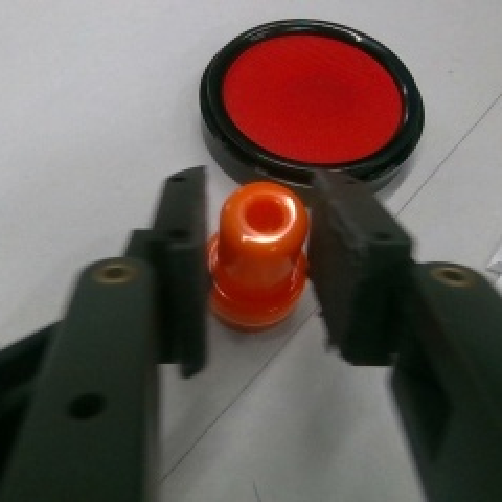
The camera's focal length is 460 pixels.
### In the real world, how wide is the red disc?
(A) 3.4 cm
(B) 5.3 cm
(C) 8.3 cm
(B) 5.3 cm

